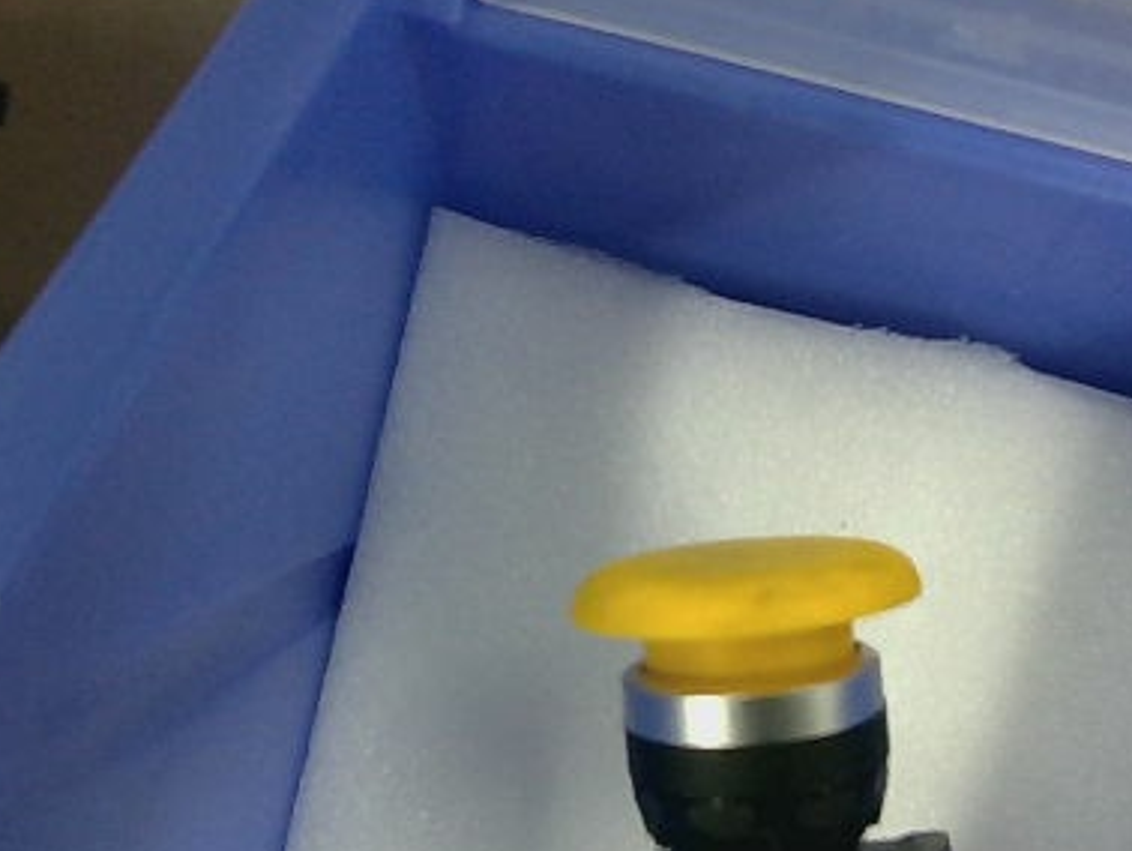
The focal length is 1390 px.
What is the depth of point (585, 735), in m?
0.216
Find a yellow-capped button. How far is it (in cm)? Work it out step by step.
Position in the image: (741, 615)
Edge pixels: (573, 614), (872, 614)
Size in the image = 872 − 573 = 299 px
True size ≈ 3.4 cm
Distance from the camera = focal length × true size ÷ size in the image = 1390 × 3.4 ÷ 299 = 15.8 cm
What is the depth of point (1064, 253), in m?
0.183
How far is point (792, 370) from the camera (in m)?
0.209
